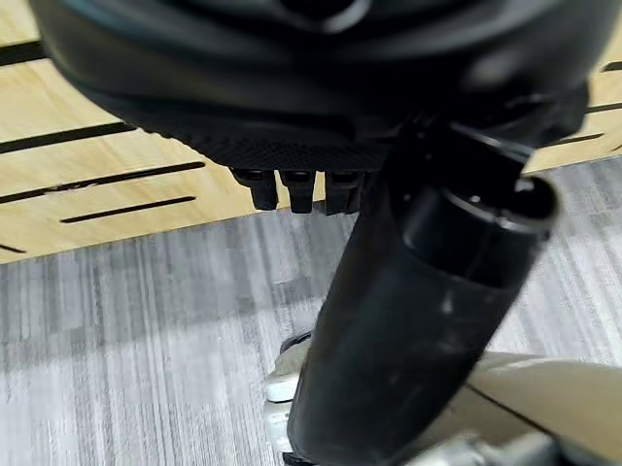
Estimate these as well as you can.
Ranking the point at (543, 389) and the point at (110, 269) by depth, the farther comes out as the point at (110, 269).
Relative to the point at (129, 413), the point at (597, 282) is further back by 12.4 centimeters.
The camera sees the point at (121, 406) at a depth of 60.4 centimeters.
